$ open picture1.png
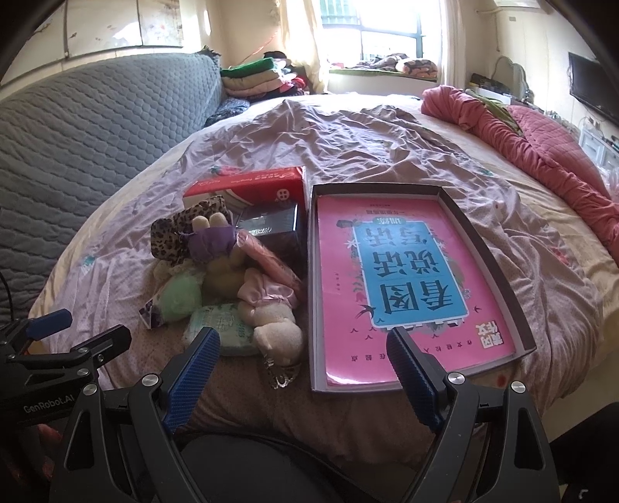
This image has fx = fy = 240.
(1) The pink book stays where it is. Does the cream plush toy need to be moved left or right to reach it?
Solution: Right.
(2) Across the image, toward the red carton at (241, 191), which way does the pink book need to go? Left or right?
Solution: Left.
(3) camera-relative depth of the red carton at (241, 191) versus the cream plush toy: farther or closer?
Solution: Farther.
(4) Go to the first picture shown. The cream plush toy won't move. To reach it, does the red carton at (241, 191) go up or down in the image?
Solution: Down.
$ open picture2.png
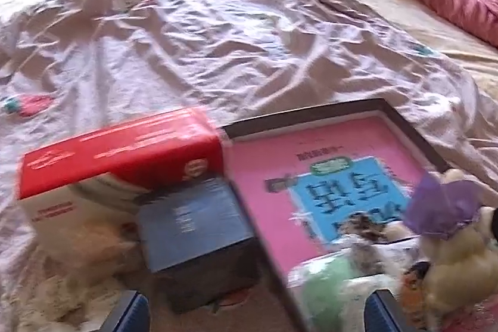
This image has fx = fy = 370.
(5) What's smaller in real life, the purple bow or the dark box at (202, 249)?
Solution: The purple bow.
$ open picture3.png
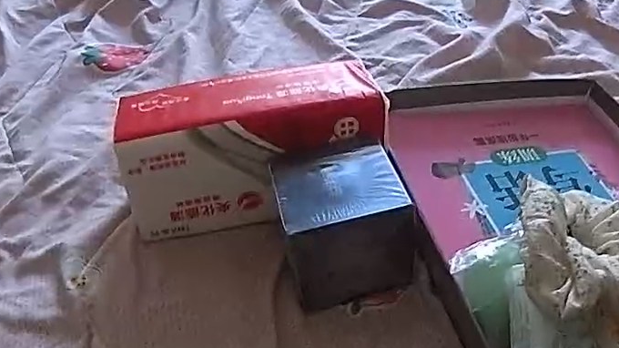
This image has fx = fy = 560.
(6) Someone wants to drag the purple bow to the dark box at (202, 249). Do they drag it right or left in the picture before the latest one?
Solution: Left.
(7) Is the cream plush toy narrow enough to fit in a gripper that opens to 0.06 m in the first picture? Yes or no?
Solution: Yes.
